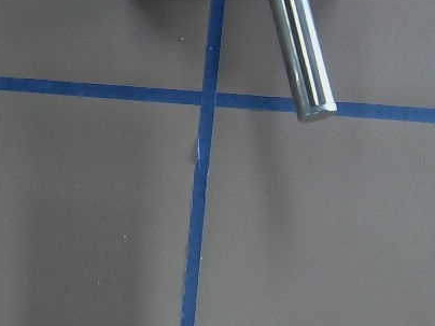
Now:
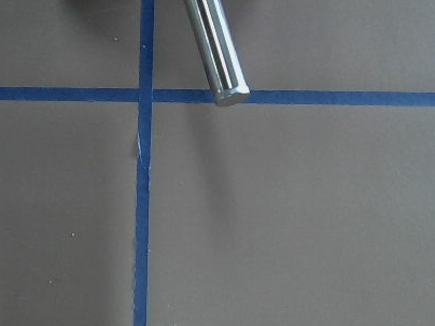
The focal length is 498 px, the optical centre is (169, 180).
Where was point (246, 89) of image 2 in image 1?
[333, 107]
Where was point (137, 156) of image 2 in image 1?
[195, 161]
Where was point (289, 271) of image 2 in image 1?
[345, 290]
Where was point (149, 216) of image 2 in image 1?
[203, 224]
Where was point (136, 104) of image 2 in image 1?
[198, 108]
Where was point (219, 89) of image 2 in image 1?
[304, 104]
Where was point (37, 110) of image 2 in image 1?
[96, 107]
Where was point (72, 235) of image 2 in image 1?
[124, 236]
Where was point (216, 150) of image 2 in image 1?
[279, 160]
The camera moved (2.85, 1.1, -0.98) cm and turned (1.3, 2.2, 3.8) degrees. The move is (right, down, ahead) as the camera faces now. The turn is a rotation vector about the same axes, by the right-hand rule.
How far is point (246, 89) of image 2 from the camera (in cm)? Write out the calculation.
In image 1: (333, 107)
Lens distortion: small
Without the rotation = (333, 107) rotated by (-1.3, -2.2, -3.8) degrees = (307, 109)
Shift in x = 307 - 246 = 61 px
Pixels from centre = 307 - 169 = 138 px
Depth = (focal length * move right - pixels from centre * move ahead) / shift = (498 * 2.85 - 138 * (-0.98)) / 61 = (1419.3 - (-135.24)) / 61 = 1554.54 / 61 = 25.5 cm
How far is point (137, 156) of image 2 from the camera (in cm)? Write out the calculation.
In image 1: (195, 161)
Lens distortion: small
Without the rotation = (195, 161) rotated by (-1.3, -2.2, -3.8) degrees = (175, 171)
Shift in x = 175 - 137 = 38 px
Pixels from centre = 175 - 169 = 6 px
Depth = (focal length * move right - pixels from centre * move ahead) / shift = (498 * 2.85 - 6 * (-0.98)) / 38 = (1419.3 - (-5.88)) / 38 = 1425.18 / 38 = 37.5 cm
